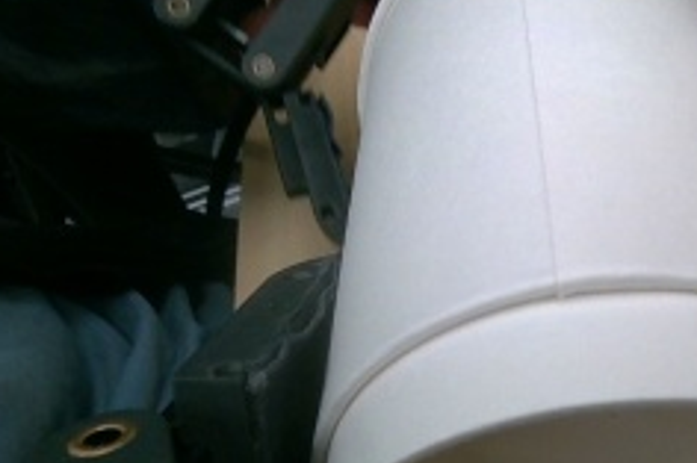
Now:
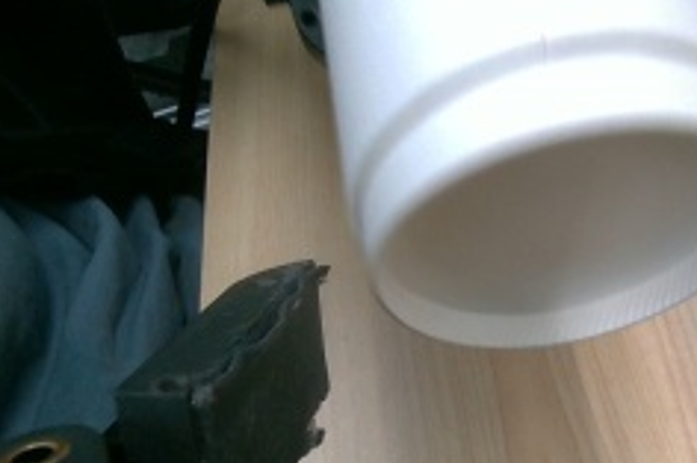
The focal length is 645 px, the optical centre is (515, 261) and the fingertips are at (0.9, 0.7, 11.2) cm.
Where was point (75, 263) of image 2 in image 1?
[116, 356]
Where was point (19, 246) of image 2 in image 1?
[66, 341]
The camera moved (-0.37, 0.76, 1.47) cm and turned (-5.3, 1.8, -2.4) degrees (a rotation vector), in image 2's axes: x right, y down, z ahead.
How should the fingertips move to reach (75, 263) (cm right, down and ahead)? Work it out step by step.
Match in image 1: (116, 356)
Lens distortion: small
With the camera's turn undone = (116, 356) rotated by (5.3, -1.8, 2.4) degrees = (88, 280)
Shift in y = 280 - 263 = 17 px
Pixels from centre = 280 - 261 = 19 px
Depth = (focal length * move down - pixels from centre * move ahead) / shift = (645 * 0.76 - 19 * 1.47) / 17 = (490.2 - 27.93) / 17 = 462.27 / 17 = 27.2 cm
Right of the camera: about -18.8 cm
Down from the camera: about 0.1 cm
From the fingertips = (right, down, depth) - fingertips = (-18.8, 0.1, 27.2) - (0.9, 0.7, 11.2) = (-19.7, -0.6, 16.0) cm
Is that point where the fingertips would close? no
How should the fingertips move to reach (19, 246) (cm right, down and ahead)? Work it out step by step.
Match in image 1: (66, 341)
Lens distortion: small, but the shift is too small to rely on once the turn is undone
Depth: about 26.3 cm
Right of the camera: about -20.5 cm
Down from the camera: about -0.6 cm
From the fingertips = (right, down, depth) - fingertips = (-20.5, -0.6, 26.3) - (0.9, 0.7, 11.2) = (-21.4, -1.3, 15.1) cm
Is that point where the fingertips would close? no
